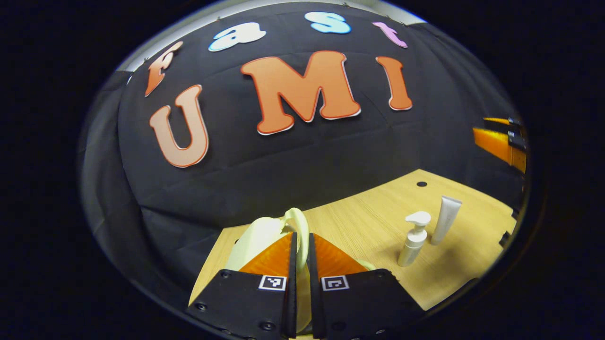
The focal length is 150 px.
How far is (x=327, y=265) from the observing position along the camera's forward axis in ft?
0.268

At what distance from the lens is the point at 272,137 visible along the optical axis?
1.715 feet

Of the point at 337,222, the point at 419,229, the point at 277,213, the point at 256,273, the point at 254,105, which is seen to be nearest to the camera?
the point at 256,273

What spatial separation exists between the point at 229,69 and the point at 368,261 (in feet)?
2.816

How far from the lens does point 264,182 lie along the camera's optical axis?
0.597 metres

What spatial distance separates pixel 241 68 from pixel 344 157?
22.77 inches

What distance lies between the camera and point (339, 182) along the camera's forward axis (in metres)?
0.653

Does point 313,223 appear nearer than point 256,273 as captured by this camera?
No

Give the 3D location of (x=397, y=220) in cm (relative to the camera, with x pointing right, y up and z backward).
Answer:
(34.2, -19.2, -44.0)

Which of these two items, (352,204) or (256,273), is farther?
(352,204)

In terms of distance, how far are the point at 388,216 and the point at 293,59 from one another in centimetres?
75.5

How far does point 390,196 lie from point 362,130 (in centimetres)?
35.3

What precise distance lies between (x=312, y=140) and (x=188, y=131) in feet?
1.632

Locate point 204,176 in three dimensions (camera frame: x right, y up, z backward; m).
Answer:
(-0.408, -0.018, -0.542)

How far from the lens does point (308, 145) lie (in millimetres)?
561

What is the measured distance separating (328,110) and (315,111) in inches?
2.00

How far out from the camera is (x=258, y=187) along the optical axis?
603mm

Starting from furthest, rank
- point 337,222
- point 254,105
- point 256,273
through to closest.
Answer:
1. point 337,222
2. point 254,105
3. point 256,273

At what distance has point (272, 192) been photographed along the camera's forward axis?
0.626 metres

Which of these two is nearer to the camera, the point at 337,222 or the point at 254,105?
the point at 254,105

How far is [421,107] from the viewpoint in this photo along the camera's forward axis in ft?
1.814

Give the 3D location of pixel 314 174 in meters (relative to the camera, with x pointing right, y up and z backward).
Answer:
(0.051, -0.004, -0.617)

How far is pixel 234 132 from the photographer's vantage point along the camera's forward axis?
1.606ft
